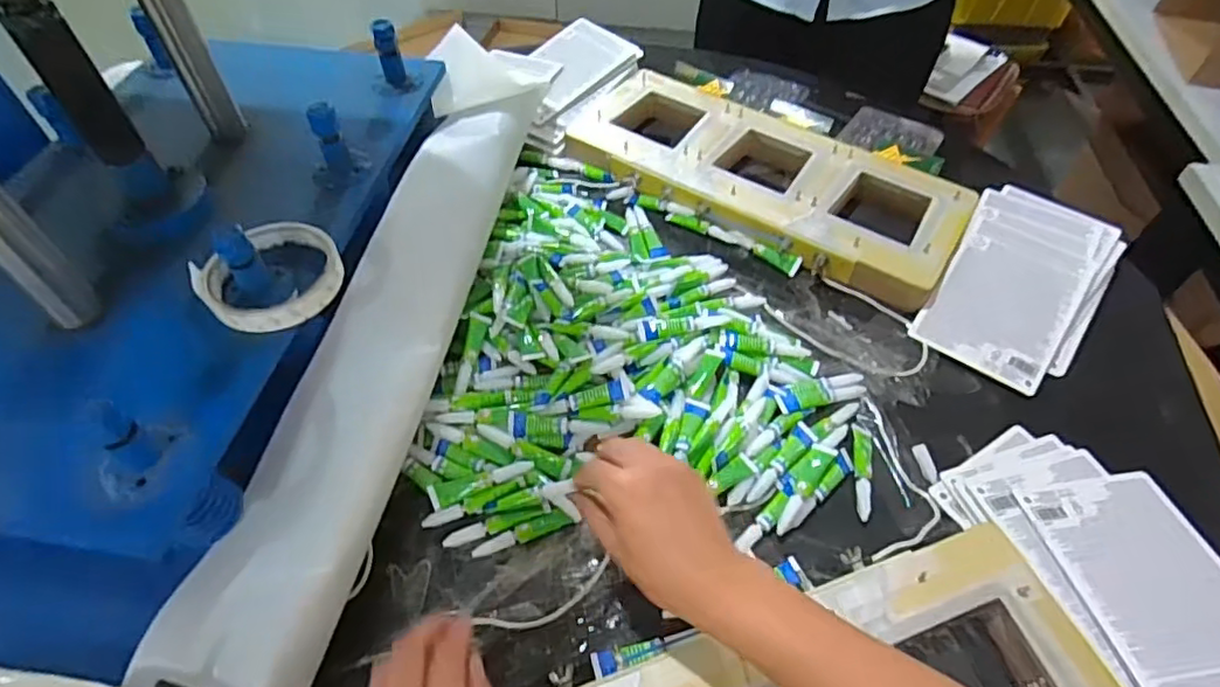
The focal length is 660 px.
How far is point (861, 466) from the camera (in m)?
0.531
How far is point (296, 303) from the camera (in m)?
0.446
